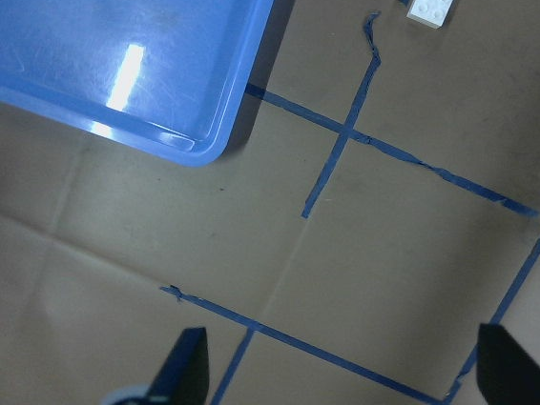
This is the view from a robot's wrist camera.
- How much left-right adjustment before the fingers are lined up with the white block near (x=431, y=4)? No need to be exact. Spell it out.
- Right one hundred two millimetres
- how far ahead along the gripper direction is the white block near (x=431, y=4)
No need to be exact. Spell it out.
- Two hundred seventy-one millimetres
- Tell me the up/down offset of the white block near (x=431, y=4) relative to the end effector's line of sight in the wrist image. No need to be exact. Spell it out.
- Up one hundred eighty-eight millimetres
